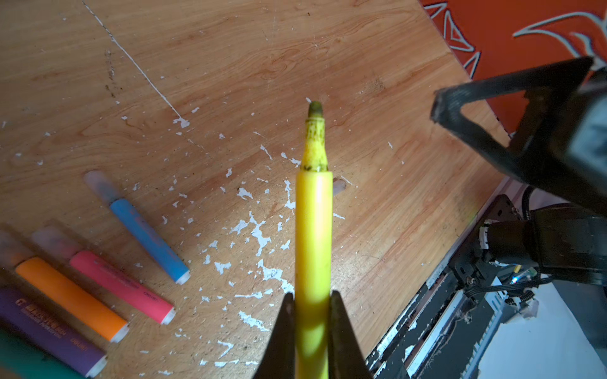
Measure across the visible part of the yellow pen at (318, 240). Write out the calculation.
Actual span ≈ 1.4 cm
Edge pixels: (295, 240), (331, 240)
Span in the image = 331 − 295 = 36 px
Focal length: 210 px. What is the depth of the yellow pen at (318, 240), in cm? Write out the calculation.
Depth = focal length × actual span ÷ span in the image = 210 × 1.4 ÷ 36 = 8.2 cm
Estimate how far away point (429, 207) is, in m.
0.34
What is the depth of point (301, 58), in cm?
33.2
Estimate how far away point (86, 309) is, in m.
0.18
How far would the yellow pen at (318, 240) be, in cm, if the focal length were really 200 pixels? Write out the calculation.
Depth = focal length × actual span ÷ span in the image = 200 × 1.4 ÷ 36 = 7.8 cm
